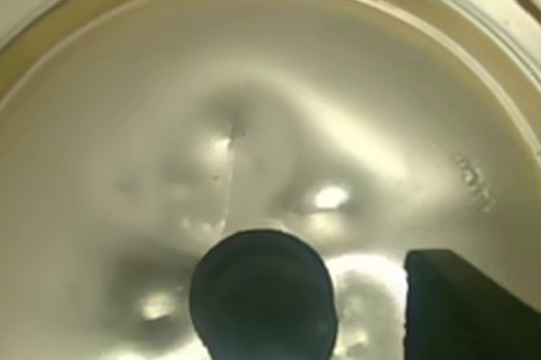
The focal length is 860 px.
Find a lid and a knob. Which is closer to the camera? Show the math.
Lid: pixel (89, 175), depth ≈ 17.2 cm
Knob: pixel (263, 312), depth ≈ 14.3 cm
Depths: 14.3 < 17.2
Closer: knob
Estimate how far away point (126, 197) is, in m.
0.17
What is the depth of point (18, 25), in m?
0.17
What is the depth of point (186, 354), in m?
0.17
